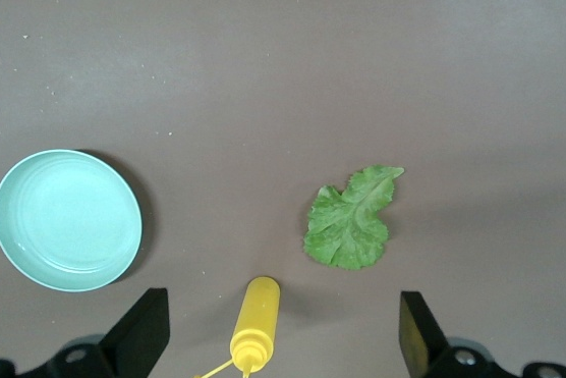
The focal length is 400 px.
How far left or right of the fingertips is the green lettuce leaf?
5.9 cm to the right.
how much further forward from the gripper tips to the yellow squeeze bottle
24.3 cm.
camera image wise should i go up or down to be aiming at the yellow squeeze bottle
Down.
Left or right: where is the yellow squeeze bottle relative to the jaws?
Left.
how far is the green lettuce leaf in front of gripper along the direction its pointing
37.0 cm.
